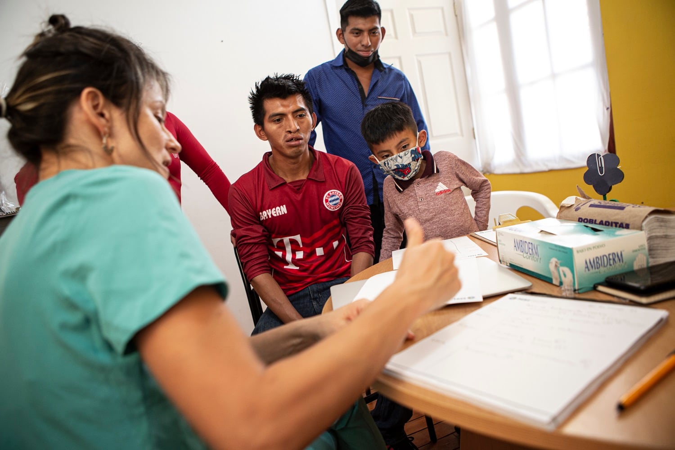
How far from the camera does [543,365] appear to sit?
461mm

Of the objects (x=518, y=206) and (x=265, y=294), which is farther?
(x=518, y=206)

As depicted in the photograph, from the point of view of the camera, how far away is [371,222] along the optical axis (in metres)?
1.90

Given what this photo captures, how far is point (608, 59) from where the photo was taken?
2.29 m

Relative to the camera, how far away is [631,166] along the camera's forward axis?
225 cm

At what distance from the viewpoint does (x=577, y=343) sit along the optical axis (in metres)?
0.50

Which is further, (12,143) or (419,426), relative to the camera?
(419,426)

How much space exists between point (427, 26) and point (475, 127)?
3.01ft

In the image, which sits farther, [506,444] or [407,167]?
[407,167]

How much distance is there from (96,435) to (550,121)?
303 centimetres

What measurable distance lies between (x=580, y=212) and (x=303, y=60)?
8.60 ft

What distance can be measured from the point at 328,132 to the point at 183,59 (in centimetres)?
129

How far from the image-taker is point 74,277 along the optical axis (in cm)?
41

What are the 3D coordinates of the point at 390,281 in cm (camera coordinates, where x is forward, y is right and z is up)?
(92, 12, -13)

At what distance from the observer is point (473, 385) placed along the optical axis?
0.46 m

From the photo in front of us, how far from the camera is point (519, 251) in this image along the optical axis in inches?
32.7

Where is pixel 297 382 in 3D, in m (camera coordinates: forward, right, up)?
(0.39, -0.04, -0.15)

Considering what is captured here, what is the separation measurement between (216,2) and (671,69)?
9.09 ft

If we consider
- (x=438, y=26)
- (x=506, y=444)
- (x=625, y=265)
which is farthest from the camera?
(x=438, y=26)

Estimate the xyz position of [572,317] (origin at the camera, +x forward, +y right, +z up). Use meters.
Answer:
(0.57, 0.33, -0.13)

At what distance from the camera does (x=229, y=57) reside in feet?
9.62

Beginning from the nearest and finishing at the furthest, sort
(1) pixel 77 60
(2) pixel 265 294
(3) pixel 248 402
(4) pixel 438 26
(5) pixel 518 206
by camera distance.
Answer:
(3) pixel 248 402 < (1) pixel 77 60 < (2) pixel 265 294 < (5) pixel 518 206 < (4) pixel 438 26

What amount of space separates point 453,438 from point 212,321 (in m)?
1.41
